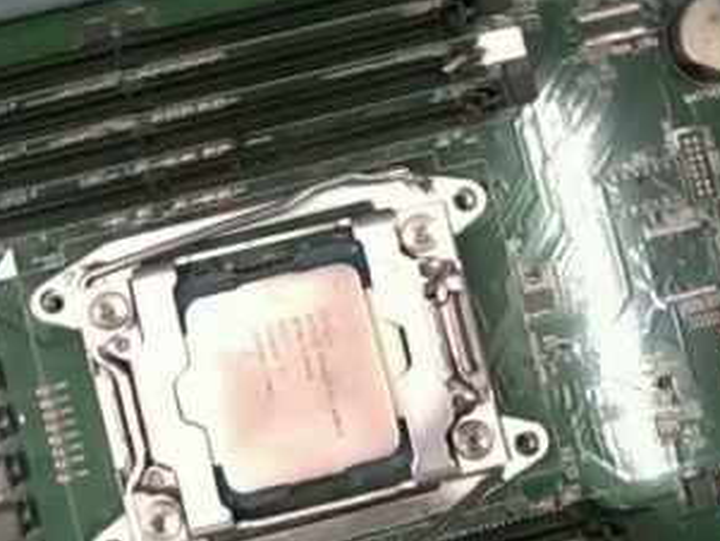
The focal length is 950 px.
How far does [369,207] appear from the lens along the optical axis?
0.688ft

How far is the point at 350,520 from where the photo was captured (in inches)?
8.33

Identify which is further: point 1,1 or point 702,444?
point 702,444

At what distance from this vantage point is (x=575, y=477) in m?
0.218

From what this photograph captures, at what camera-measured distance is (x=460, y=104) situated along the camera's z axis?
0.686 feet

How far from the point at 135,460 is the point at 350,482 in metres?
0.047

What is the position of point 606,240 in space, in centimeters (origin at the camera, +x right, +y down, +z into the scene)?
(5.6, -0.7, 22.0)

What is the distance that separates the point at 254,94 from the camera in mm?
209

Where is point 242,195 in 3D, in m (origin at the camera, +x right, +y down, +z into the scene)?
(-0.026, -0.017, 0.208)

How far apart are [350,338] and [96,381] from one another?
0.182 ft

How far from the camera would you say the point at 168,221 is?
20.7 centimetres

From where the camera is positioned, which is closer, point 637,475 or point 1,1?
point 1,1

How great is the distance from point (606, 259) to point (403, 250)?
0.048 meters

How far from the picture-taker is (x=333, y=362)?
20.4cm

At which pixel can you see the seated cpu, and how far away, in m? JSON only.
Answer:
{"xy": [290, 374], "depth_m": 0.203}

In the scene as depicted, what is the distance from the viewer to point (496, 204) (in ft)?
0.712

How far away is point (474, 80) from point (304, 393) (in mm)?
79
